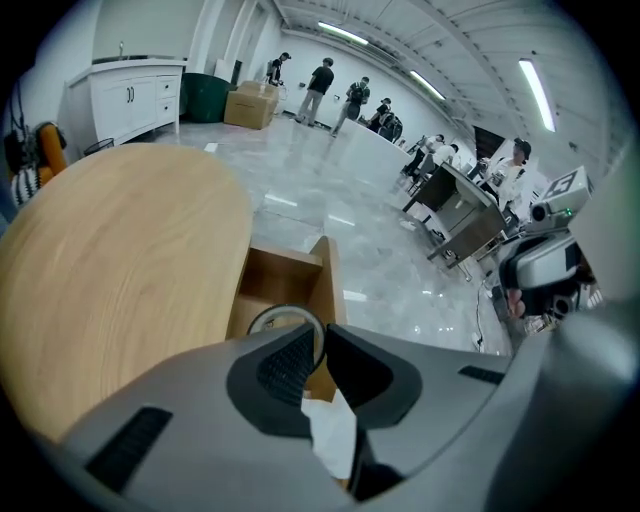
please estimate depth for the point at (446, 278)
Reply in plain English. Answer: Looks like 1.17 m.
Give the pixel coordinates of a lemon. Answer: I'd need a view that shows the lemon, and this one doesn't.
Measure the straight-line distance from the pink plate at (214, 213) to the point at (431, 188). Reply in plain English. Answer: I can't answer that: there isn't a pink plate in the photo.
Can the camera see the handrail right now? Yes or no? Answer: no
